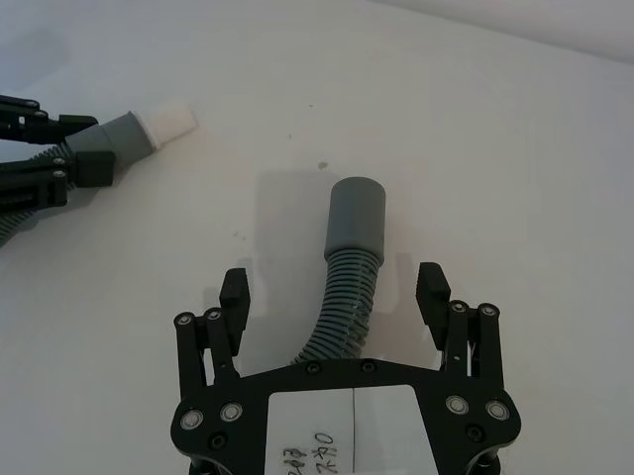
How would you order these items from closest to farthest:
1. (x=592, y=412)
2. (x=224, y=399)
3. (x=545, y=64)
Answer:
(x=224, y=399), (x=592, y=412), (x=545, y=64)

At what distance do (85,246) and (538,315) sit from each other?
21.3 centimetres

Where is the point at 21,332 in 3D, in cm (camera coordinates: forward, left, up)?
(17.1, 13.2, -4.3)

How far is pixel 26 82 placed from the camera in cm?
23.8

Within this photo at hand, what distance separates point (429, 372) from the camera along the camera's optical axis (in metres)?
0.114

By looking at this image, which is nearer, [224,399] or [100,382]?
[224,399]

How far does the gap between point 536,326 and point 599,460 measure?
5.2 cm

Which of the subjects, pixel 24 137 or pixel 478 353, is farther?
pixel 24 137

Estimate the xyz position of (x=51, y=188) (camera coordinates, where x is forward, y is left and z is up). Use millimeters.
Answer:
(173, 120, 22)

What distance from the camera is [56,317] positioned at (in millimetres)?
174

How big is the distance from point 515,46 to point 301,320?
0.215 meters

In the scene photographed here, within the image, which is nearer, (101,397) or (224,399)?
(224,399)

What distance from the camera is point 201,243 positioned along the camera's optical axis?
0.617 feet

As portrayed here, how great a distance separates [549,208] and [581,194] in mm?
20

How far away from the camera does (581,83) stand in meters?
0.226

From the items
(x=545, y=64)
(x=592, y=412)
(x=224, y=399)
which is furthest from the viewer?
(x=545, y=64)

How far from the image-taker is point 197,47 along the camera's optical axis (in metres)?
0.248

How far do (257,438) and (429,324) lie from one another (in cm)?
8.5

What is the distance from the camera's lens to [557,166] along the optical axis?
0.203 m

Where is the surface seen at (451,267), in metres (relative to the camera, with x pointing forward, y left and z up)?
(0.180, -0.061, -0.014)

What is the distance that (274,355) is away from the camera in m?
0.165

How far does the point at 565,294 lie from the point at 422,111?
120 mm

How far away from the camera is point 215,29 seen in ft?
0.837
